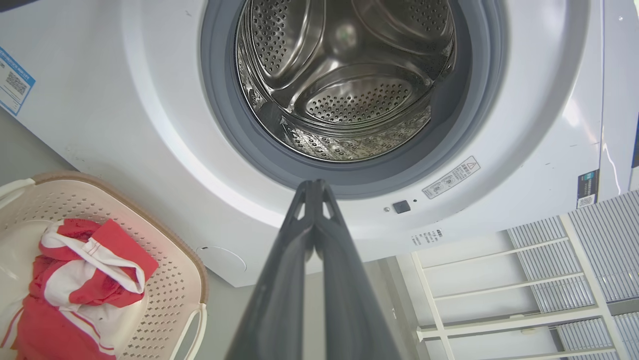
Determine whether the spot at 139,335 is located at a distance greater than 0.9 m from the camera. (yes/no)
no
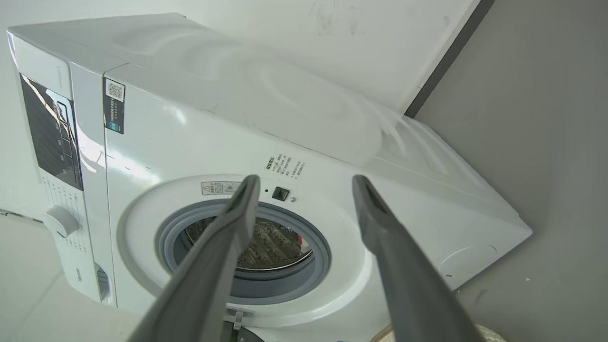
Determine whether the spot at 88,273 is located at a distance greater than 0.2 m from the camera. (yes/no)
yes
